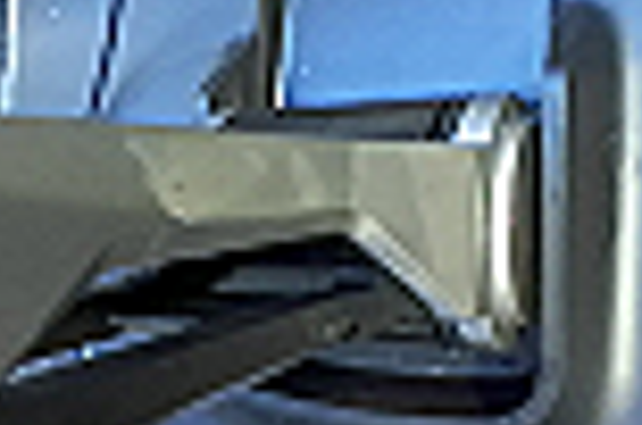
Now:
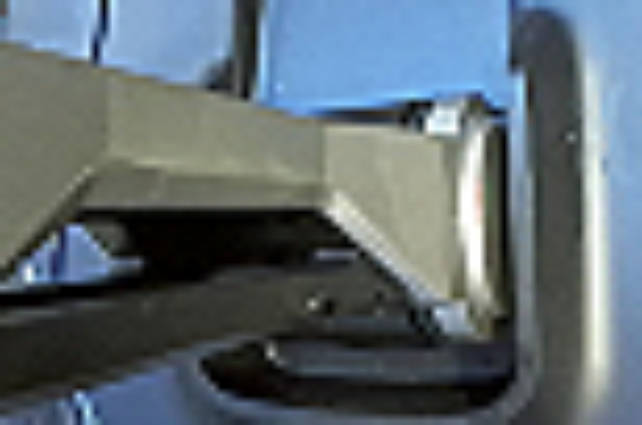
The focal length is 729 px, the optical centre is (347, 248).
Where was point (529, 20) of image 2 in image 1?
[571, 14]
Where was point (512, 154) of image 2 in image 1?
[546, 160]
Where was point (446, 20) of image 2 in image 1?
[481, 6]
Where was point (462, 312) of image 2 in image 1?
[487, 327]
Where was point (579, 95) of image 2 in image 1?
[620, 95]
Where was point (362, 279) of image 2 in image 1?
[387, 300]
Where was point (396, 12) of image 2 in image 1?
out of view
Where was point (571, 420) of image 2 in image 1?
out of view
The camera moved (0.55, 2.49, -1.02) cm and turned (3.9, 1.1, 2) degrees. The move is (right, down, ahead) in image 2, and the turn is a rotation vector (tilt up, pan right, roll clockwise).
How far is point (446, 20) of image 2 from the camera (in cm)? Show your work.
Same point in image 1: (481, 6)
Lens distortion: small
Without the rotation = (481, 6) rotated by (-3.9, -1.1, -2) degrees = (457, 56)
Shift in y = 56 - 20 = 36 px
Pixels from centre = 56 - 248 = -192 px
Depth = (focal length × move down - pixels from centre × move ahead) / shift = (729 × 2.49 - (-192) × (-1.02)) / 36 = (1815.21 - 195.84) / 36 = 1619.37 / 36 = 45.0 cm
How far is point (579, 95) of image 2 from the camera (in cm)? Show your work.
Same point in image 1: (620, 95)
Lens distortion: small
Without the rotation = (620, 95) rotated by (-3.9, -1.1, -2) degrees = (596, 138)
Shift in y = 138 - 95 = 43 px
Pixels from centre = 138 - 248 = -110 px
Depth = (focal length × move down - pixels from centre × move ahead) / shift = (729 × 2.49 - (-110) × (-1.02)) / 43 = (1815.21 - 112.2) / 43 = 1703.01 / 43 = 39.6 cm
